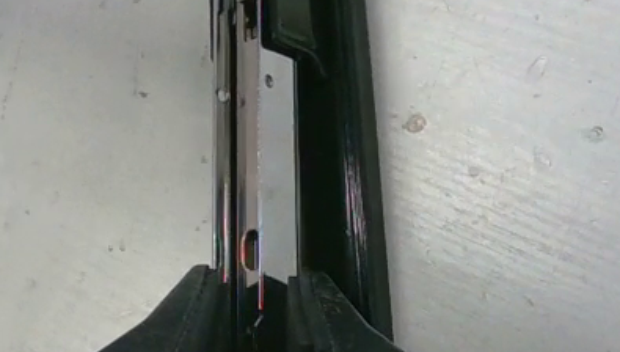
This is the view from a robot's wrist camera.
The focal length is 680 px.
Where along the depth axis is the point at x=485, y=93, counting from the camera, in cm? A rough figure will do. 18cm
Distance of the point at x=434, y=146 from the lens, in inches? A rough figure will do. 7in
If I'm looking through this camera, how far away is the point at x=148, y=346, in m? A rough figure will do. 0.10m
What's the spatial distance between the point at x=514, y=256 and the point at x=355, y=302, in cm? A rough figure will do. 4cm
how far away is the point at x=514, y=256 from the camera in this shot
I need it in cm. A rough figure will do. 17cm
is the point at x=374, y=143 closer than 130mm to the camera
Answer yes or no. No
